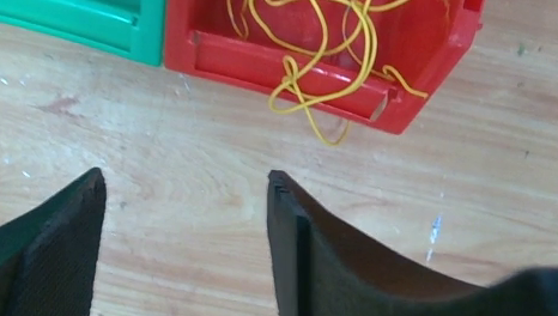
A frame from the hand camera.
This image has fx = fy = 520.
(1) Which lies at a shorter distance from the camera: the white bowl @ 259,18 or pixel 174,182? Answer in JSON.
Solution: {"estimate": null}
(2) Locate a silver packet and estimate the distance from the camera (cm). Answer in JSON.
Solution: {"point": null, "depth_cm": null}
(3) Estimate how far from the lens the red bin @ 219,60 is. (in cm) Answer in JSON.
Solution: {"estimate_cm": 23.7}
